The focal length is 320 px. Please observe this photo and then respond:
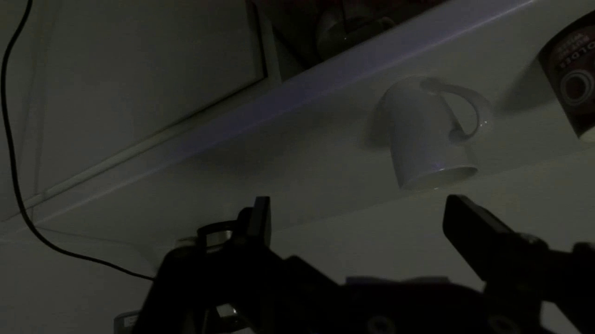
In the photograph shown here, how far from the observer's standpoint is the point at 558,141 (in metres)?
0.556

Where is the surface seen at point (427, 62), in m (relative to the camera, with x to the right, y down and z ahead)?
(0.120, -0.097, 0.296)

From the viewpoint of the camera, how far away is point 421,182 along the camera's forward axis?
0.296 metres

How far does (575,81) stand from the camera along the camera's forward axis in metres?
0.274

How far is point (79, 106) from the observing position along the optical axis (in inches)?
23.11

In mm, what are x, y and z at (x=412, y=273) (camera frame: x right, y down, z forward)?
(276, 256, 767)

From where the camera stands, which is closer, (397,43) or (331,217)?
(397,43)

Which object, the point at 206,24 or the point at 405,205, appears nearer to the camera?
the point at 206,24

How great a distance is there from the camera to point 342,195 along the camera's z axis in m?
0.674

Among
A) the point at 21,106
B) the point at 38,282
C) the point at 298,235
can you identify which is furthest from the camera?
the point at 298,235

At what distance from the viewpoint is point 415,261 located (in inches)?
30.19

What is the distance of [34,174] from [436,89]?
0.706m

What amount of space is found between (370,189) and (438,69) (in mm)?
383

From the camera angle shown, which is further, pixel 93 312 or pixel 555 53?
pixel 93 312

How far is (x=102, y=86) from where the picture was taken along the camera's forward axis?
566mm

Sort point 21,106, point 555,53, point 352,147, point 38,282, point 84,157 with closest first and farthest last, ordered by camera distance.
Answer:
point 555,53, point 352,147, point 84,157, point 38,282, point 21,106

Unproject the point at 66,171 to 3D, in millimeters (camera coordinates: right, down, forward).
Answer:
(-400, 8, 546)

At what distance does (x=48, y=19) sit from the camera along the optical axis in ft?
2.461

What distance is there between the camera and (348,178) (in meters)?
0.572

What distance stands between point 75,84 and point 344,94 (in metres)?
0.574

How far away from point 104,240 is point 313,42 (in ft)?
2.111

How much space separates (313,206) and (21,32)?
767 mm

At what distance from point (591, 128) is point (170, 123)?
1.503 ft
